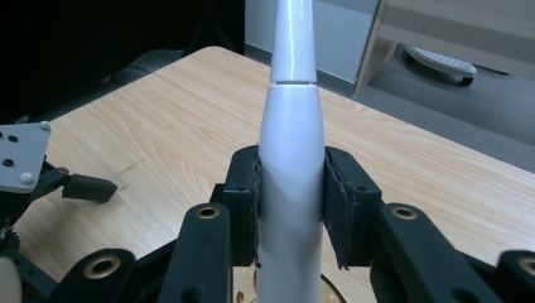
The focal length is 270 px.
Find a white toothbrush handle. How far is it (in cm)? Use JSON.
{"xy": [290, 164], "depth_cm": 9.1}
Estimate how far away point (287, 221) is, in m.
0.094
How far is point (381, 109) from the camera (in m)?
1.356
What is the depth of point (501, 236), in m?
0.255
